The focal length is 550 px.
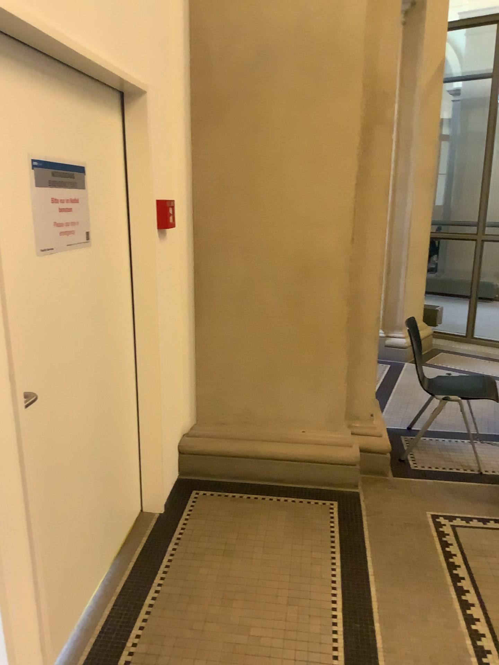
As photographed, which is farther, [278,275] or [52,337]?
[278,275]

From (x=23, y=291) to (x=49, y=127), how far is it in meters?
0.57

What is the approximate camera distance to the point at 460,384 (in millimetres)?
3264

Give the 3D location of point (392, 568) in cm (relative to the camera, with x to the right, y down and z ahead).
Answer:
(62, 106, 239)

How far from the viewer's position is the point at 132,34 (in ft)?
7.11

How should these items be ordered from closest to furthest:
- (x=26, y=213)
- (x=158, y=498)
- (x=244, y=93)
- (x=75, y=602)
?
1. (x=26, y=213)
2. (x=75, y=602)
3. (x=244, y=93)
4. (x=158, y=498)

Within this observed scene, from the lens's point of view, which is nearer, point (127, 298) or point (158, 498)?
point (127, 298)

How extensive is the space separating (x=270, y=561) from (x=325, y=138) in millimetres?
2017

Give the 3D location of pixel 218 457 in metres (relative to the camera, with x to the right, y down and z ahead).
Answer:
(-0.17, 0.75, 3.13)

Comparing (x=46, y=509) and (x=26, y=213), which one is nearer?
(x=26, y=213)

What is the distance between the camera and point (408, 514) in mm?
2787

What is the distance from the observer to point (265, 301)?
2979 millimetres

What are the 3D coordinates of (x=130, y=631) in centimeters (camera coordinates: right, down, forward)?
(-44, 113, 204)

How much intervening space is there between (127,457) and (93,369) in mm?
662

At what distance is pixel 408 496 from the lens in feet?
9.69

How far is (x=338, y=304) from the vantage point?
2928 mm

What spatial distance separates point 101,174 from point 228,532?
173 centimetres

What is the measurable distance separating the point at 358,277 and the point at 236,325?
717mm

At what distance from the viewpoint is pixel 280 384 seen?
307cm

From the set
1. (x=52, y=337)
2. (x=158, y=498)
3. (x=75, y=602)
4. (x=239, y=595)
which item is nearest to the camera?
(x=52, y=337)

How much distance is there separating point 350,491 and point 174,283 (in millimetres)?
1486

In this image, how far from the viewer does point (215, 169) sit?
285 centimetres

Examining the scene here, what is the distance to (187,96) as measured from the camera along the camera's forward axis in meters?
2.82
